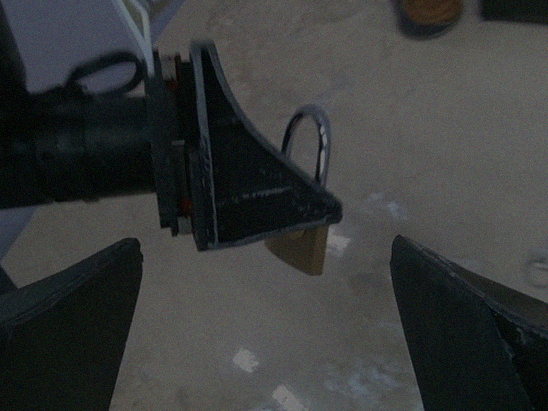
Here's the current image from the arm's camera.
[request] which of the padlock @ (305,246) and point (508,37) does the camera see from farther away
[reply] Farther: point (508,37)
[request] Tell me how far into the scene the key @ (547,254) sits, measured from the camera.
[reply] Somewhere near 34.9 cm.
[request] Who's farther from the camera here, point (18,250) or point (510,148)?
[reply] Point (18,250) is more distant.
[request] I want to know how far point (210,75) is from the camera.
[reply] I'd say 19.7 cm.
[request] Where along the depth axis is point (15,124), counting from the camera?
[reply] 20.3 cm or so.
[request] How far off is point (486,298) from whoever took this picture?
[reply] It's roughly 9.0 cm from the lens.
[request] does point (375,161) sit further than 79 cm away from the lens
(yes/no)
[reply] No
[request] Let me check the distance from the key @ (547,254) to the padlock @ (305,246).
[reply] My estimate is 22.7 cm.
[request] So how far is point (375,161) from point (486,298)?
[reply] About 36.5 cm.
